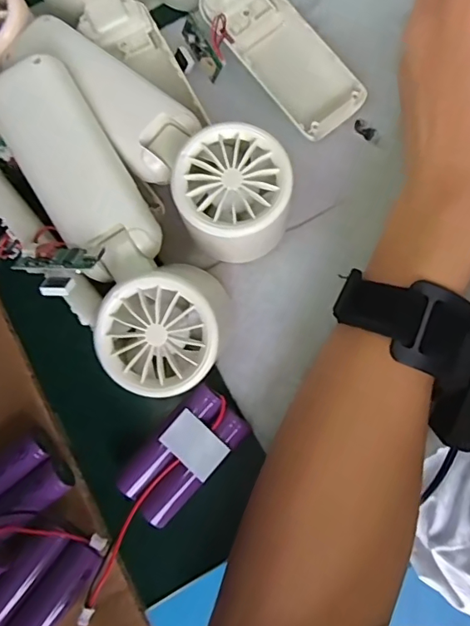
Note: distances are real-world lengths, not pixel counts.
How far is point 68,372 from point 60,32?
18.0 cm

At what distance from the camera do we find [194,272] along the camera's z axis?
258 mm

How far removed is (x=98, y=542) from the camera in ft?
0.817

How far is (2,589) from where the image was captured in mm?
235

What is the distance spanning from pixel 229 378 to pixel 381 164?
0.479 ft

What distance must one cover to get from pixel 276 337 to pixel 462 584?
273 mm

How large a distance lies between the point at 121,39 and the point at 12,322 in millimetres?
169

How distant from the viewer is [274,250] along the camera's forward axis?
0.874ft

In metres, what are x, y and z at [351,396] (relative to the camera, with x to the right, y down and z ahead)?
(0.050, 0.035, 0.213)

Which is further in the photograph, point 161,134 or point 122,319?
point 161,134

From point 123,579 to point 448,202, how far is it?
0.239 m

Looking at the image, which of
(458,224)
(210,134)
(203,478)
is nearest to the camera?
(458,224)

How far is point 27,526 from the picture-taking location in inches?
9.69

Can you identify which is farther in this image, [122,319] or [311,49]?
[311,49]

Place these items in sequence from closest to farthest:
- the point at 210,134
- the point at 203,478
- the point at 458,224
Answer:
the point at 458,224
the point at 210,134
the point at 203,478

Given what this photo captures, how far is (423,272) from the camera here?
19.9 cm

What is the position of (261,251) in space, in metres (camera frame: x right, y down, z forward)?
(0.015, -0.034, 0.266)

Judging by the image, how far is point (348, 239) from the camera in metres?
0.263

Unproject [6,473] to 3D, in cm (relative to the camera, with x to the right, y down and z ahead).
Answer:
(-11.2, 7.8, 25.6)

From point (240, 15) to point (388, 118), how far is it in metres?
0.103

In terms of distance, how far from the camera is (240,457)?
255 millimetres

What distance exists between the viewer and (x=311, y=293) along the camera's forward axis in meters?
0.260
